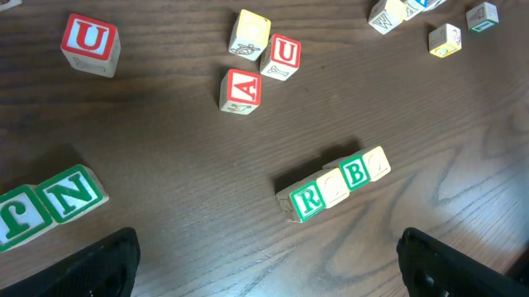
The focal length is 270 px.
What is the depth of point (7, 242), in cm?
15.8
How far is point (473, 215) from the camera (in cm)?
37.2
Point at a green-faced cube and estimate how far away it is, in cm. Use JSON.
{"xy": [72, 193], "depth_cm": 17.3}
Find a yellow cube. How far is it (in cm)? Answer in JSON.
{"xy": [445, 37], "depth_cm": 36.8}
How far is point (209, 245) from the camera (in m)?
0.231
